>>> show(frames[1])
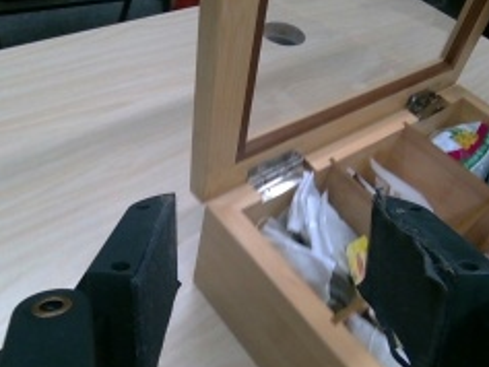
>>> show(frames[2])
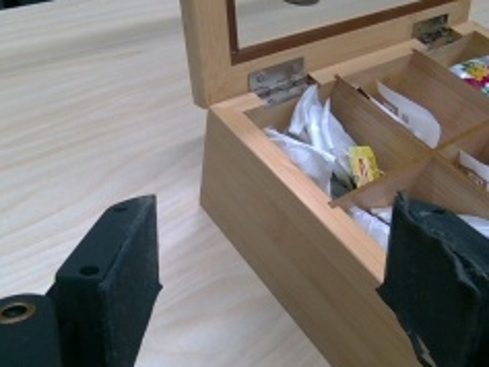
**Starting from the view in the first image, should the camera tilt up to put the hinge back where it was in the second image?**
no

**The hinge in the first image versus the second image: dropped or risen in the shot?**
dropped

